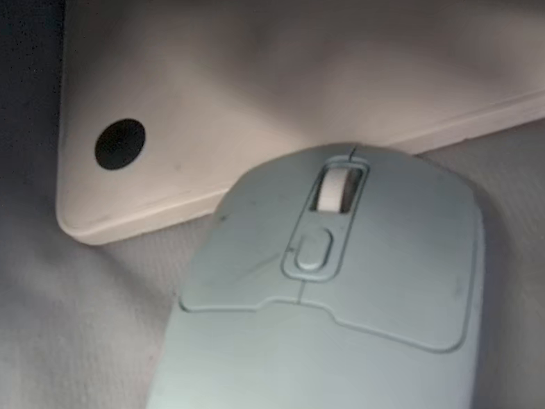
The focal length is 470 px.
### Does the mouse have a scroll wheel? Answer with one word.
Yes

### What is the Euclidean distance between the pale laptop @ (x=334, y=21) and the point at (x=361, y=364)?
My estimate is 9.5cm.

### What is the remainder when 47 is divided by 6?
The remainder is 5.

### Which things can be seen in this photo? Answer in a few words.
A computer mouse, a pale laptop and grey fabric.

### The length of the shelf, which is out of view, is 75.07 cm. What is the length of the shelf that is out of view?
The shelf is 75.07 cm long.

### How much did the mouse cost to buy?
The photo can't tell us what the mouse cost.

